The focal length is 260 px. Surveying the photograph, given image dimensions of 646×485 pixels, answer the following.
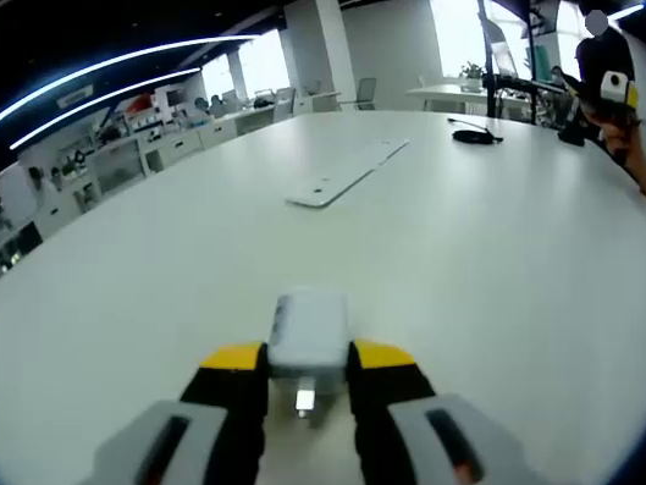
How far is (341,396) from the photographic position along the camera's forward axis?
11.2 centimetres

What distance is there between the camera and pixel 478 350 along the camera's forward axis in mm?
116

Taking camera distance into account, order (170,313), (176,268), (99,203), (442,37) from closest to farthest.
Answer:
(170,313) < (176,268) < (99,203) < (442,37)

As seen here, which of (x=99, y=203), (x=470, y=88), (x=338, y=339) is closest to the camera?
(x=338, y=339)

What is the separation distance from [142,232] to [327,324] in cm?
32.8

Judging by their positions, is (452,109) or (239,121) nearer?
(452,109)

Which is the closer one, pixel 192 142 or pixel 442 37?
pixel 192 142

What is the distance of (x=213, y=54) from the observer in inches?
198.47

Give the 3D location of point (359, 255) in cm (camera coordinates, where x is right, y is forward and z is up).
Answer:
(2.9, 20.3, -1.1)

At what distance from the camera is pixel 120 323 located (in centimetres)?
16.3

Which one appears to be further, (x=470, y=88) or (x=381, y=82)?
(x=381, y=82)

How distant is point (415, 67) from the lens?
3.783 meters

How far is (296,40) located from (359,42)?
158.0 cm

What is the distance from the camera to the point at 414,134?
489 millimetres

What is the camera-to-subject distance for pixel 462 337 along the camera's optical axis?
4.95 inches

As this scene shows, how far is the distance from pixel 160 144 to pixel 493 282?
2147mm

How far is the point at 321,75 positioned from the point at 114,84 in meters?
4.898

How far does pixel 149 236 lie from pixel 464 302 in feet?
1.171

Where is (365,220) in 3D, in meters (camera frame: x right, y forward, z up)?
(0.041, 0.244, 0.021)

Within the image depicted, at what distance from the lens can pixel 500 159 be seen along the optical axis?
33.0 cm

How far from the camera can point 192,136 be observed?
1.819 metres

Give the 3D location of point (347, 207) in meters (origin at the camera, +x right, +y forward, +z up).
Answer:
(0.026, 0.271, 0.037)

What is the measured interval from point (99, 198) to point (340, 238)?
172.8 centimetres
